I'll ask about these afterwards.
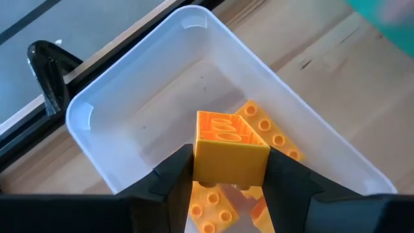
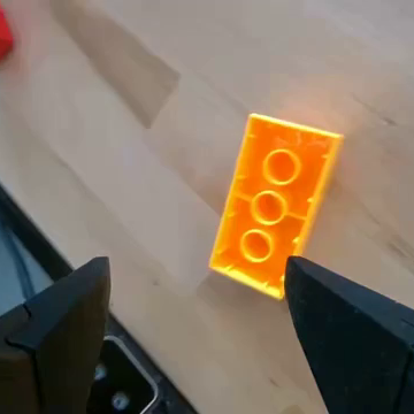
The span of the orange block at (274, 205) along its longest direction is 0.063 metres.
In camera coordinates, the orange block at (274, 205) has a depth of 0.140 metres.
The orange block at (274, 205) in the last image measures 0.032 metres across.
